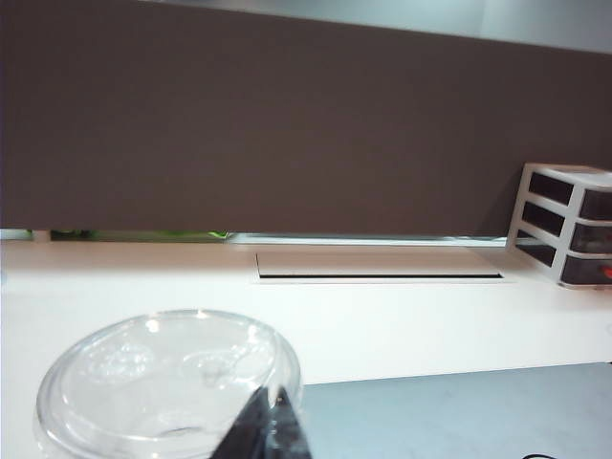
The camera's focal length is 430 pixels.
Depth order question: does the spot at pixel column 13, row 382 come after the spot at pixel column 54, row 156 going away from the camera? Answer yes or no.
No
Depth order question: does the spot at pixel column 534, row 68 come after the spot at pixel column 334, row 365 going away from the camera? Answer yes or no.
Yes
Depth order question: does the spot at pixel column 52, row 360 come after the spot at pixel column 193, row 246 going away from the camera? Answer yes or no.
No
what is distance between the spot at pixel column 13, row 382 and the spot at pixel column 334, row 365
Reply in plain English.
The 3D distance between the spot at pixel column 13, row 382 and the spot at pixel column 334, row 365 comes to 27.3cm.
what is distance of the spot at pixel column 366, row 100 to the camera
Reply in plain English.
From the viewpoint of this photo, the spot at pixel column 366, row 100 is 65.6cm away.
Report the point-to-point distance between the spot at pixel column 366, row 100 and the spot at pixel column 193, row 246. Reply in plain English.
The spot at pixel column 366, row 100 and the spot at pixel column 193, row 246 are 34.9cm apart.
